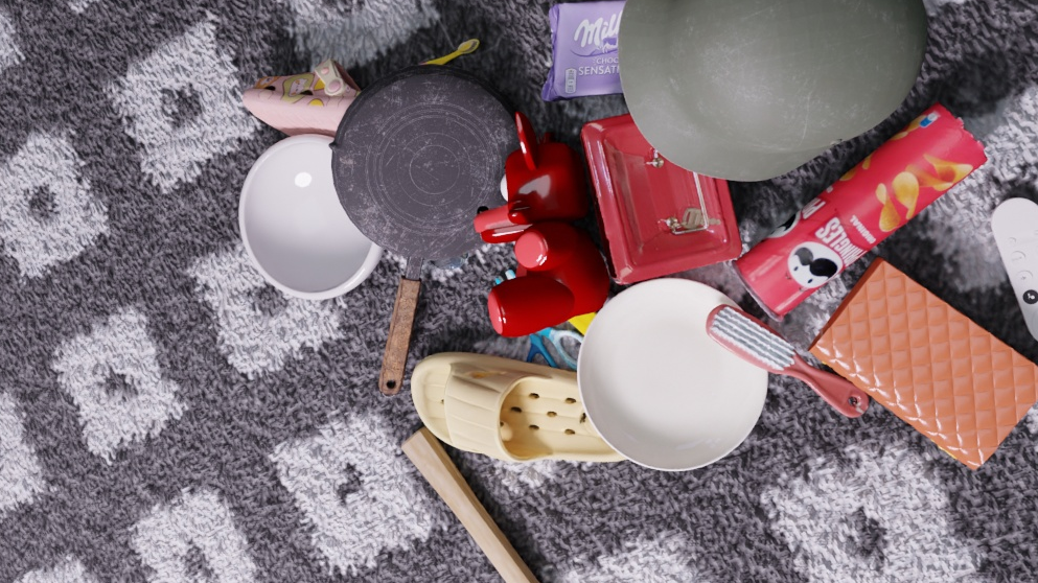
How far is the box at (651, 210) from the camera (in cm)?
91.7
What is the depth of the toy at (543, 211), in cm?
90.8
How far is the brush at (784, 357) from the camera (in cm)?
89.8
